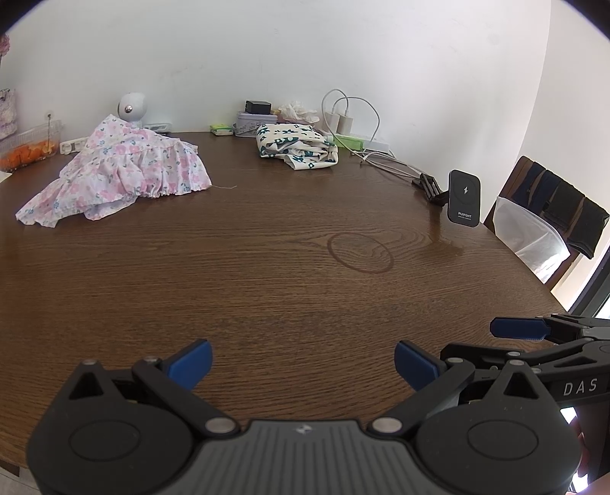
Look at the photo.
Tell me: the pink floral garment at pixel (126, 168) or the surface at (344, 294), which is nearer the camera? The surface at (344, 294)
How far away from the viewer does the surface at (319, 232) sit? 33.4 centimetres
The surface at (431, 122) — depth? 80.7 centimetres
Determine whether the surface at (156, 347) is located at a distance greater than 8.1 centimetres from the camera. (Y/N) Y
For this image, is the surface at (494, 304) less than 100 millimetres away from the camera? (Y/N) N
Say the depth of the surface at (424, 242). 36.6 centimetres
